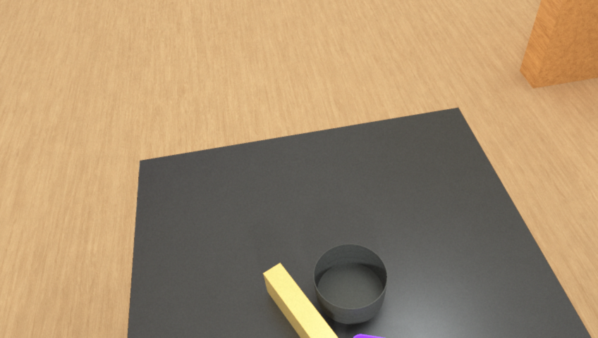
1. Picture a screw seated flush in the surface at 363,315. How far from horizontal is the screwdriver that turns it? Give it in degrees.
roughly 3°
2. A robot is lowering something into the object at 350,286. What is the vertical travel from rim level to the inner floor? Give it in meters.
roughly 0.06 m
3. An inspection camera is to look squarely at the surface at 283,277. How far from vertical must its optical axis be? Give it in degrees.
roughly 0°
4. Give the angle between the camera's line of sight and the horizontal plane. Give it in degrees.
roughly 48°
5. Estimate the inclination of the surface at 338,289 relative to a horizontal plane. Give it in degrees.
roughly 0°
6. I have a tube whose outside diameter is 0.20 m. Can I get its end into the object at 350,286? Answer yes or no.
no
